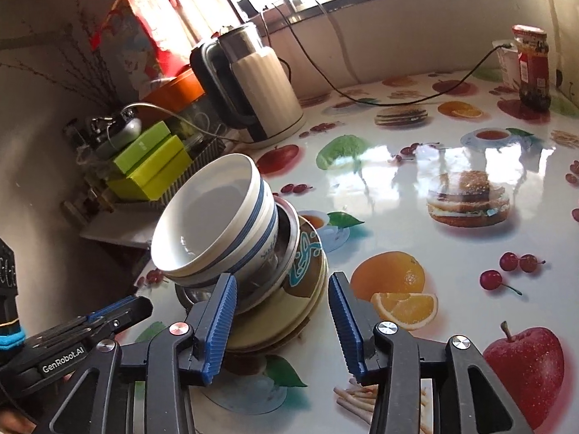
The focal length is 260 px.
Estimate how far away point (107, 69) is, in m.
0.648
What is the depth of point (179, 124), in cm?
58.9
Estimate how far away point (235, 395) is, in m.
0.174
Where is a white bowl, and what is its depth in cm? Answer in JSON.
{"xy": [254, 252], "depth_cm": 16.5}
